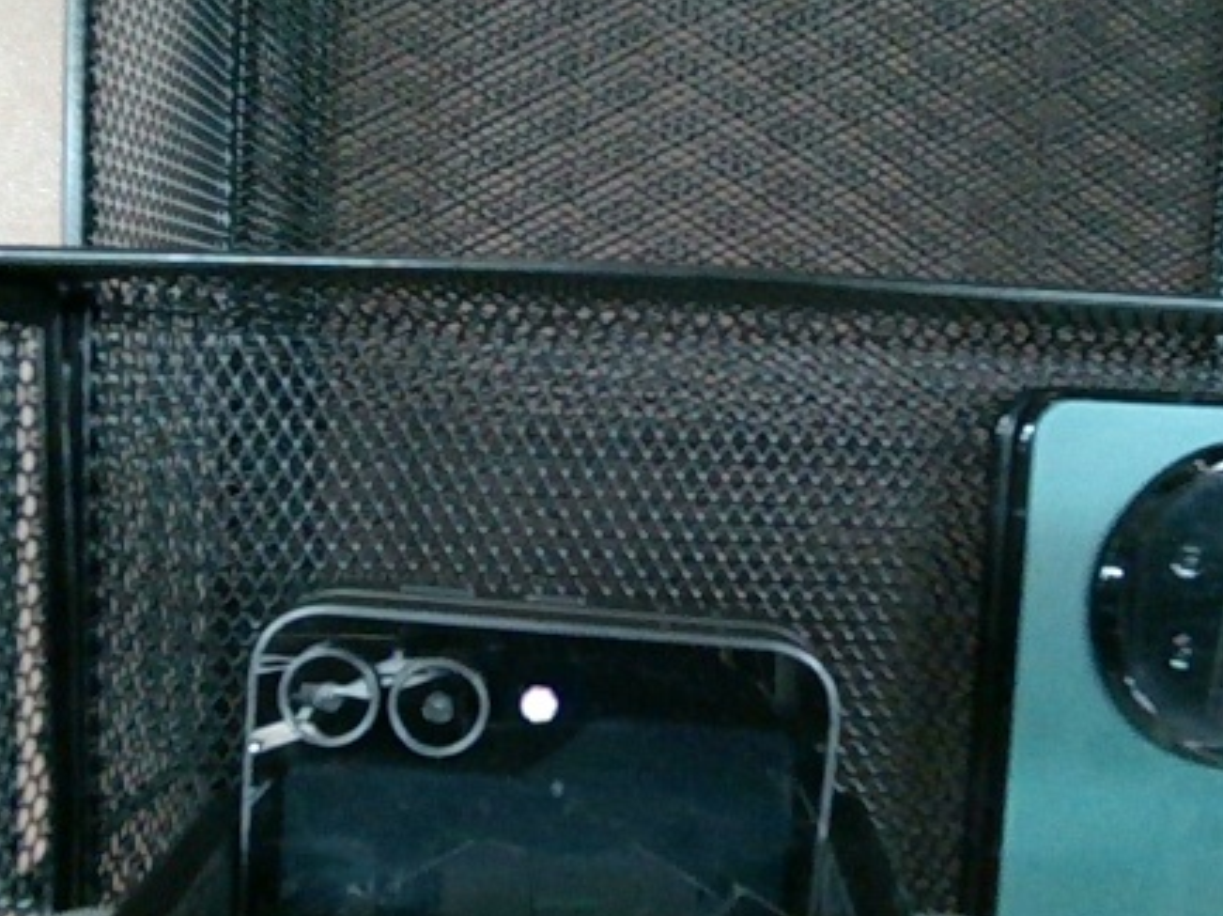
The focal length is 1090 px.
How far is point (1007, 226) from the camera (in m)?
0.29
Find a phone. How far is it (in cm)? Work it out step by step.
Pixel: (536, 824)
Edge pixels: (245, 848), (819, 867)
Size in the image = √((819 - 245)² + (867 - 848)²) = 574 px
Real size ≈ 7.1 cm
Depth = focal length · real size / size in the image = 1090 · 7.1 / 574 = 13.5 cm
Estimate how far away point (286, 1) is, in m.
0.24
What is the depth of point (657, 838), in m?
0.14
